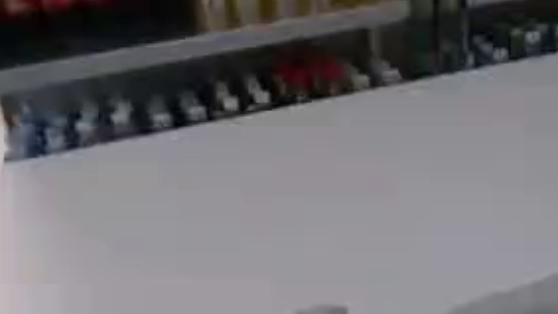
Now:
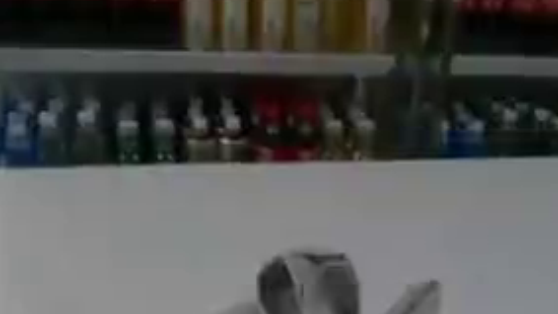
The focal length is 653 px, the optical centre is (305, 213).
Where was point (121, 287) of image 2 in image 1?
[237, 217]
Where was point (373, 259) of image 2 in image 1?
[465, 154]
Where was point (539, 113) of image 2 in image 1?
out of view
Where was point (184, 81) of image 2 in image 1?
[207, 66]
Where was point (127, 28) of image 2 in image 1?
[144, 23]
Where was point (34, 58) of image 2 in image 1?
[62, 68]
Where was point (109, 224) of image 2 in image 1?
[203, 172]
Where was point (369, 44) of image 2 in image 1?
out of view
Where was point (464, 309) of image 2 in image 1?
out of view
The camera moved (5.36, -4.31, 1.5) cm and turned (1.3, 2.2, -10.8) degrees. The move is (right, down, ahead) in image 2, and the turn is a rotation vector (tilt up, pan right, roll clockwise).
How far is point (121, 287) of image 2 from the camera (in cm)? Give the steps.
Match in image 1: (237, 217)
Lens distortion: small
With the camera's turn undone = (237, 217) rotated by (-1.3, -2.2, 10.8) degrees = (211, 217)
Disparity in x = 211 - 121 = 90 px
Pixels from centre = 211 - 305 = -94 px
Depth = (focal length · move right - pixels from centre · move ahead) / disparity = (653 · 5.36 - (-94) · 1.5) / 90 = (3500.08 - (-141)) / 90 = 3641.08 / 90 = 40.5 cm
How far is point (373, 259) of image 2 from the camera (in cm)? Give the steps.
Match in image 1: (465, 154)
Lens distortion: small
With the camera's turn undone = (465, 154) rotated by (-1.3, -2.2, 10.8) degrees = (445, 198)
Disparity in x = 445 - 373 = 72 px
Pixels from centre = 445 - 305 = 140 px
Depth = (focal length · move right - pixels from centre · move ahead) / disparity = (653 · 5.36 - 140 · 1.5) / 72 = (3500.08 - 210) / 72 = 3290.08 / 72 = 45.7 cm
